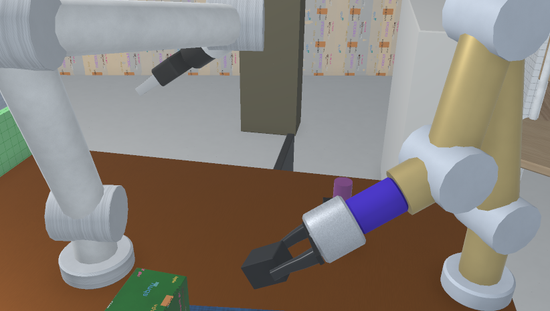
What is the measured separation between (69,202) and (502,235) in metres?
0.643

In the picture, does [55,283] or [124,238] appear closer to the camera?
[55,283]

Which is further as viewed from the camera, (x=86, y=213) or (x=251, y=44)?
(x=251, y=44)

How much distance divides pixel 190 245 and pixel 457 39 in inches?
23.07

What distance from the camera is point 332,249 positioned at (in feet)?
2.006

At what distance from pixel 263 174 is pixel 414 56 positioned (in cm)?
57.4

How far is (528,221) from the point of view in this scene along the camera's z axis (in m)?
0.710

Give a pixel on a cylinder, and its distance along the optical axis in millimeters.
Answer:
(342, 188), 861 millimeters

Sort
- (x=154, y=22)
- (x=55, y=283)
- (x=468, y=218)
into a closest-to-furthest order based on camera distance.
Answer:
(x=154, y=22)
(x=468, y=218)
(x=55, y=283)

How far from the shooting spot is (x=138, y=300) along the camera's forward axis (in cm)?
55.3

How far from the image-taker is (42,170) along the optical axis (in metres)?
0.685

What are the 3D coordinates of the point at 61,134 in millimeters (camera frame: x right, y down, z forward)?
(-284, -28, 640)

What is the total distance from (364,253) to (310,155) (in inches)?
67.07

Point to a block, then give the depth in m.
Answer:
(265, 263), 0.620 m

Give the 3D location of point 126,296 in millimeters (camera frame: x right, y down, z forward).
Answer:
(-172, 164, 559)

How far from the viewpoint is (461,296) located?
0.776m

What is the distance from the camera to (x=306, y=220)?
0.625 meters

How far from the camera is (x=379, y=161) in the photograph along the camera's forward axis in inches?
99.95

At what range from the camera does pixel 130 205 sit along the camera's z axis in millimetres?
1032
